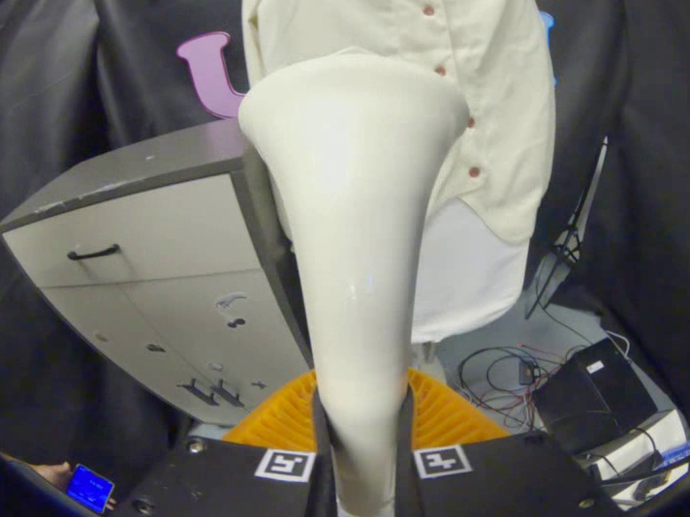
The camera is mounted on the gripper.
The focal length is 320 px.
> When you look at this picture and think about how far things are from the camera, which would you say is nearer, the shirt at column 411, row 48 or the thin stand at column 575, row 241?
Between the shirt at column 411, row 48 and the thin stand at column 575, row 241, the lens is nearest to the shirt.
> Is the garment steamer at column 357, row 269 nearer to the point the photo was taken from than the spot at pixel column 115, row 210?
yes
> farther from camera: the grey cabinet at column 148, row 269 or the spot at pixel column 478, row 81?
Checking the grey cabinet at column 148, row 269 against the spot at pixel column 478, row 81, the farther from the camera turns out to be the grey cabinet at column 148, row 269.
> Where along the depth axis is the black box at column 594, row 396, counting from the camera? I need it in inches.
Measured from the camera, the black box at column 594, row 396 is 23.5 inches away.
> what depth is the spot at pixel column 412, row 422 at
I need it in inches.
The estimated depth of the spot at pixel column 412, row 422 from the camera is 3.5 inches.
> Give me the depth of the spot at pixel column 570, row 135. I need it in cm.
In this image, the depth of the spot at pixel column 570, row 135 is roughly 70.8 centimetres.
